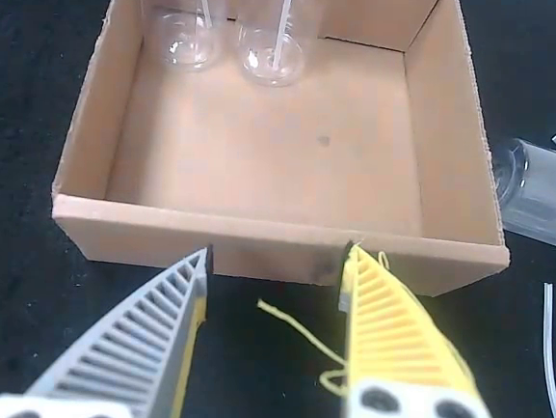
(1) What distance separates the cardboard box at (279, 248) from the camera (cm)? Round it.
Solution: 15 cm.
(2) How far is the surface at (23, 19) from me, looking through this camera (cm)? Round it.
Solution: 24 cm.
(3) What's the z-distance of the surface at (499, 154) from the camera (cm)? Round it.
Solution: 22 cm.
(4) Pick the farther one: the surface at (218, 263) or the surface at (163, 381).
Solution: The surface at (218, 263).
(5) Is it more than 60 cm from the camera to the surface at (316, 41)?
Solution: Nope.
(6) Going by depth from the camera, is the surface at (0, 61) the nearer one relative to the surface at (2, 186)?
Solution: Nope.
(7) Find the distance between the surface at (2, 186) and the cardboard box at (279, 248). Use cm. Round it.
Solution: 13 cm.
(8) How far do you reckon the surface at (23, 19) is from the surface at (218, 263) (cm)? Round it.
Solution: 19 cm.
